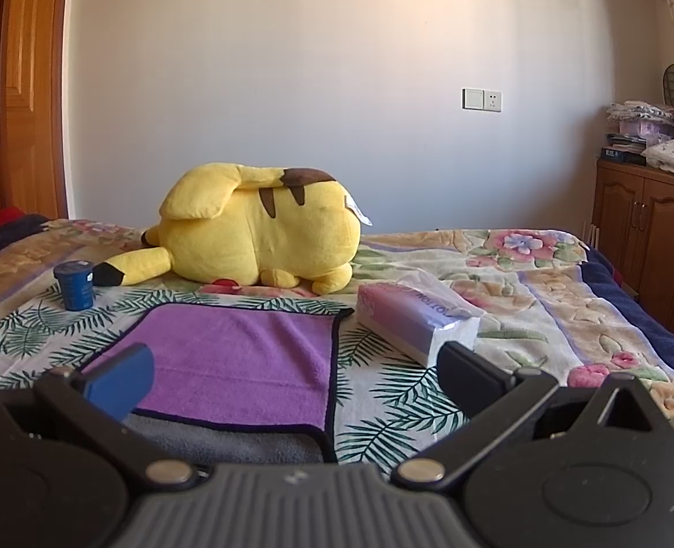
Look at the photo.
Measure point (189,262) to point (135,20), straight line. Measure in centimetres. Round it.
Roughly 152 centimetres.
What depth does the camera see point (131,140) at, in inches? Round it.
Roughly 69 inches.
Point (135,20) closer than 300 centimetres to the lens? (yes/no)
Yes.
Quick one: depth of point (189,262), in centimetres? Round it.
Roughly 75 centimetres.
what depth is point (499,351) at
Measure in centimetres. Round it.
Roughly 57 centimetres.
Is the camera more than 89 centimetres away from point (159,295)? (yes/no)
No.
